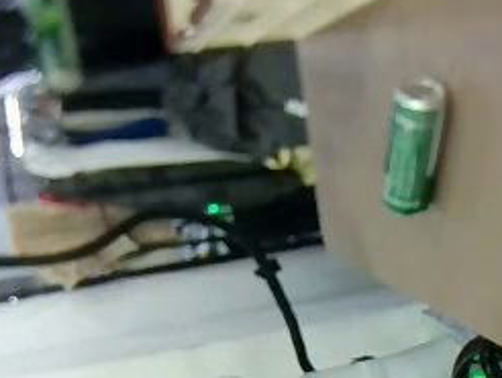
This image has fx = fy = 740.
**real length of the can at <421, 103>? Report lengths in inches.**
5.3in.

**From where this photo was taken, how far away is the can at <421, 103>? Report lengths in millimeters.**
666mm.

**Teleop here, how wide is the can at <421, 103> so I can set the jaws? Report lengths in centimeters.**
4.9cm.

